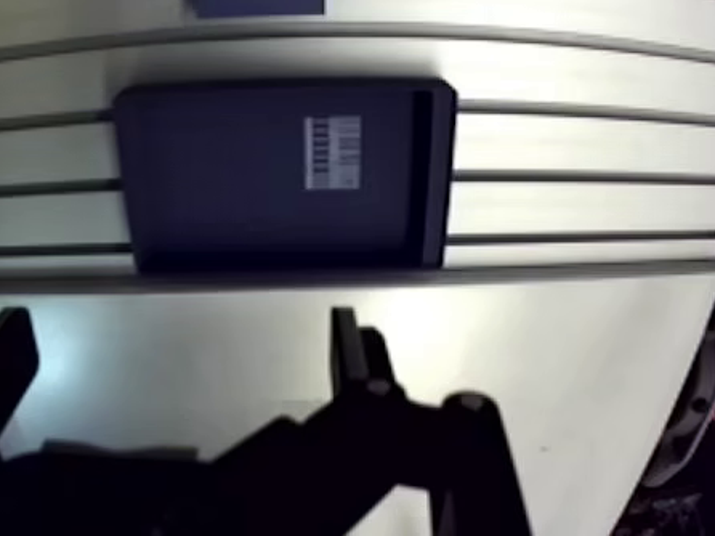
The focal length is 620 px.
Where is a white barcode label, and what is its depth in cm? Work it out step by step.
Pixel: (334, 132)
Endpoints: (333, 116), (333, 188)
Size in pixels = 188 − 116 = 72 px
True size ≈ 4.9 cm
Depth = focal length × true size / size in pixels = 620 × 4.9 / 72 = 42.2 cm
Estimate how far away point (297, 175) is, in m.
0.405
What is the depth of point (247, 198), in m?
0.412
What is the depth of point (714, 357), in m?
0.480
